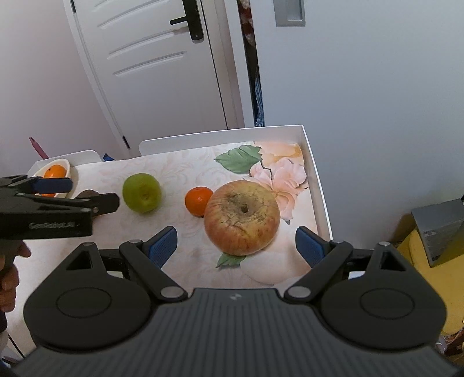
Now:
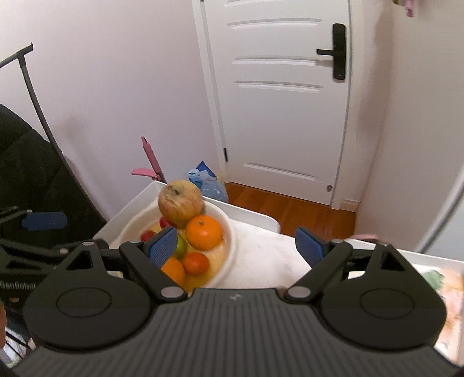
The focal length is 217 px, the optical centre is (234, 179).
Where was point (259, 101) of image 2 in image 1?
[137, 83]
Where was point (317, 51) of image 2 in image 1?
[171, 22]
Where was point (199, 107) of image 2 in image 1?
[90, 106]
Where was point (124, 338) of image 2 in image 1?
on the gripper
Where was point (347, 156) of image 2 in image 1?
[228, 105]
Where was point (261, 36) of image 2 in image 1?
[125, 27]
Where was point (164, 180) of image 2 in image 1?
hidden
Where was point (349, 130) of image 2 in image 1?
[222, 82]
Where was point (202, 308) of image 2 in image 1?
on the gripper
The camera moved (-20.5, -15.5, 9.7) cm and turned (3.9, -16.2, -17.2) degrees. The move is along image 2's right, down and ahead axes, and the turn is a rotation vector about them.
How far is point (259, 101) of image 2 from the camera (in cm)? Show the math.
Match in image 1: (137, 83)
Lens distortion: too large to triangulate
Depth ≈ 113.8 cm
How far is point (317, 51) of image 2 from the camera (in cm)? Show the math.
Match in image 1: (171, 22)
Lens distortion: too large to triangulate
Depth ≈ 79.1 cm
